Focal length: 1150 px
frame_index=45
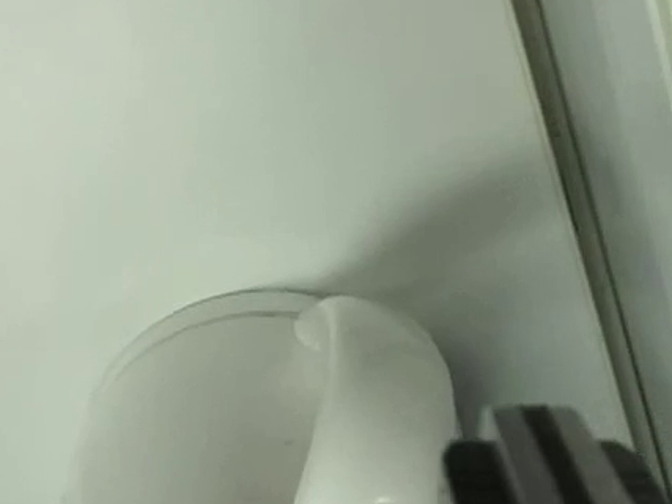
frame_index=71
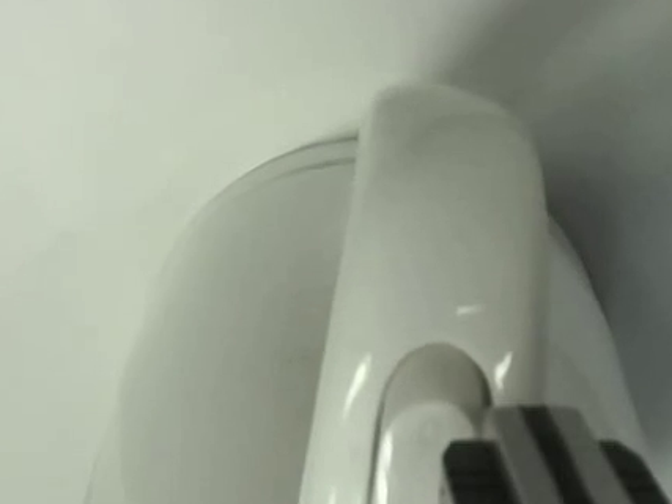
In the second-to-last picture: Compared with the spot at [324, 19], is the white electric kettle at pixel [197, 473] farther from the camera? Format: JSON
{"estimate": false}

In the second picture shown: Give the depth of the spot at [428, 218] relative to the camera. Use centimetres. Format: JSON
{"estimate_cm": 20.3}

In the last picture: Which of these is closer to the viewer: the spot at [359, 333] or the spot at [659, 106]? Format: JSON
{"estimate": "spot at [359, 333]"}

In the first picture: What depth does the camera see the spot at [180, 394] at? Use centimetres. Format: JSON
{"estimate_cm": 38.1}

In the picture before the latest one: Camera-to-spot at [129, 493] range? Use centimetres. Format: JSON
{"estimate_cm": 33.7}

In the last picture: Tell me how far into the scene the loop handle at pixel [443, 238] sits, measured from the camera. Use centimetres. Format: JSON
{"estimate_cm": 20.1}

